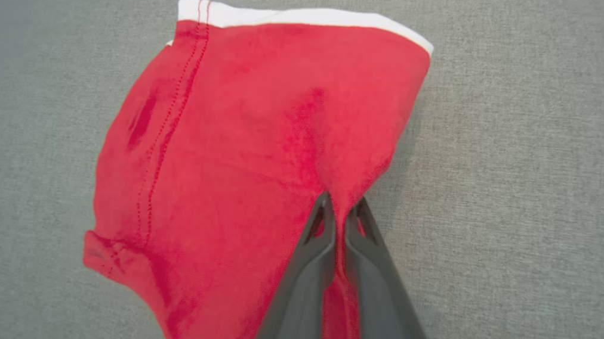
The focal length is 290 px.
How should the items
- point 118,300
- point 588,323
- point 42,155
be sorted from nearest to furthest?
1. point 588,323
2. point 118,300
3. point 42,155

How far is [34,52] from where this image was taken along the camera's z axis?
0.290 m

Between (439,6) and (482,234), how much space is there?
160 mm

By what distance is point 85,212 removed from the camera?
219 mm

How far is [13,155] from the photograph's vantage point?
0.836 feet

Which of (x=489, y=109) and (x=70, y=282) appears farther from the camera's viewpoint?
(x=70, y=282)

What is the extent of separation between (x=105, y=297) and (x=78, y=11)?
269 mm

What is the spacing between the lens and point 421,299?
151 mm

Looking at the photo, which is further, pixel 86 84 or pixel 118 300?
pixel 86 84

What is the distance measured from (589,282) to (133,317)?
0.264 m

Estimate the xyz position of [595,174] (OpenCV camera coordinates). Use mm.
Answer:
(162, 3, 145)

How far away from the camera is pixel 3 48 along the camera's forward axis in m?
0.308

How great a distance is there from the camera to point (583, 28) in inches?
6.81

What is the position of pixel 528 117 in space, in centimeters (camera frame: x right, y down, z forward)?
(13.4, -3.1, 16.3)

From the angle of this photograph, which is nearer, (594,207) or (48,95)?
(594,207)

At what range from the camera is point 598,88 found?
0.159 metres

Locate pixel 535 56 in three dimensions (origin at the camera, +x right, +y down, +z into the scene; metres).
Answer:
(0.148, -0.072, 0.173)

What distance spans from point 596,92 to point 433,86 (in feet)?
0.318

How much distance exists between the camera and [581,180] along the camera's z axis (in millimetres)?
146

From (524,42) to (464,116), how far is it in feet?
0.225

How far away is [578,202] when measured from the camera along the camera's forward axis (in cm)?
14.4

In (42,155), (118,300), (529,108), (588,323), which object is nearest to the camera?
(588,323)

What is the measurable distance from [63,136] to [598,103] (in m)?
0.375
